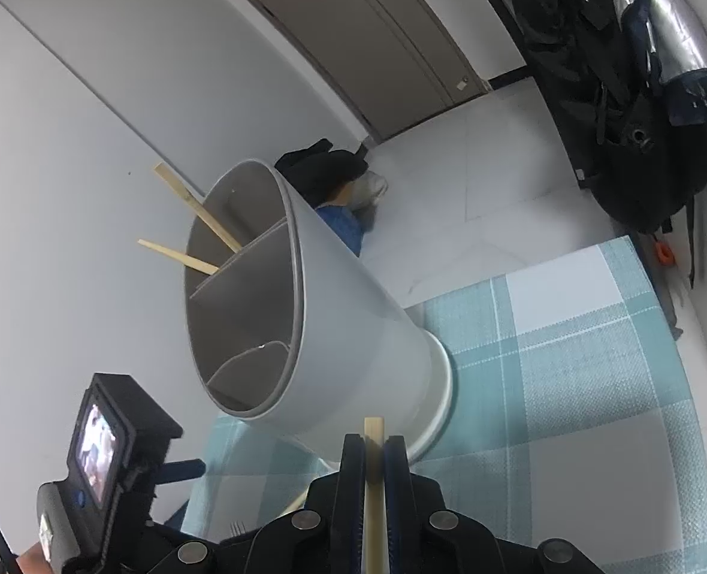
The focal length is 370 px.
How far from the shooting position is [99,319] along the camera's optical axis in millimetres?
840

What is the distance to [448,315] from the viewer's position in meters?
0.270

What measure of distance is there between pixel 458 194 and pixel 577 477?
4.060 feet

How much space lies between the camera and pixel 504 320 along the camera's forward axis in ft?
0.761

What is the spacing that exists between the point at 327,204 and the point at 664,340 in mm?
1202

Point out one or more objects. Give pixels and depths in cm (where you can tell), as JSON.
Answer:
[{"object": "white divided utensil holder", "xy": [347, 325], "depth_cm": 16.5}, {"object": "black backpack", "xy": [634, 115], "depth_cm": 24.8}, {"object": "single chopstick", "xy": [374, 564]}]

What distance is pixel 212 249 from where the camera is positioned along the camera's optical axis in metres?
0.217

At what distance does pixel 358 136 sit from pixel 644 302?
2433mm

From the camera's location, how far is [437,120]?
80.63 inches

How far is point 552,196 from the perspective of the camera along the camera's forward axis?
935mm

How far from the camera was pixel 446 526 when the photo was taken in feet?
0.215

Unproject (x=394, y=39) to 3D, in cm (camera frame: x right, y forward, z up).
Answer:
(21.4, 185.5, 151.3)

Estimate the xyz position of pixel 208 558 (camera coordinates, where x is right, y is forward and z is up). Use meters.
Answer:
(-0.031, 0.056, -0.053)

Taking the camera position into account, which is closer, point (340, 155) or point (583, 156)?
point (583, 156)

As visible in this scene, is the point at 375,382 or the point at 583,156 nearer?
the point at 375,382

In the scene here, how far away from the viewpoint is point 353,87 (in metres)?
2.146

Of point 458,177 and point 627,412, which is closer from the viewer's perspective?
point 627,412

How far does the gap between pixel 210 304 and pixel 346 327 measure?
0.315ft
